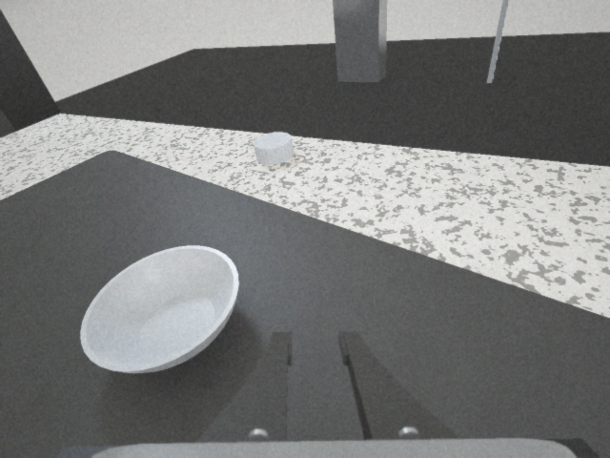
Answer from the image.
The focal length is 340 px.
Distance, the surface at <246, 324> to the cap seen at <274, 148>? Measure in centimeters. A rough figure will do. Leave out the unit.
22
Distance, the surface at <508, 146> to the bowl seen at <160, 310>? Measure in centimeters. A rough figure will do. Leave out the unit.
206
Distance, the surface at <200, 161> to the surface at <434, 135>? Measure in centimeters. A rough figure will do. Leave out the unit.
193
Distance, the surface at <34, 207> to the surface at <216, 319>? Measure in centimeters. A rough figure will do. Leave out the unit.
31
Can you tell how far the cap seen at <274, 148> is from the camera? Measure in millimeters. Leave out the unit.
378
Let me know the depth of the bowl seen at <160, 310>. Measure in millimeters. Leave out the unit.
232
